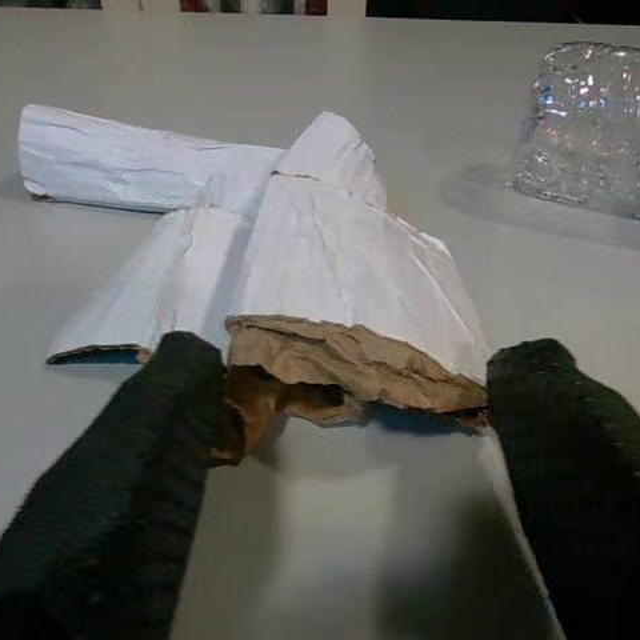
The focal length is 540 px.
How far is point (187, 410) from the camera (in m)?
0.077
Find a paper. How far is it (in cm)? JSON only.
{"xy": [80, 159], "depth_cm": 18.7}
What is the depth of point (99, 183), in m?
0.190
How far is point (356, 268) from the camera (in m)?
0.119
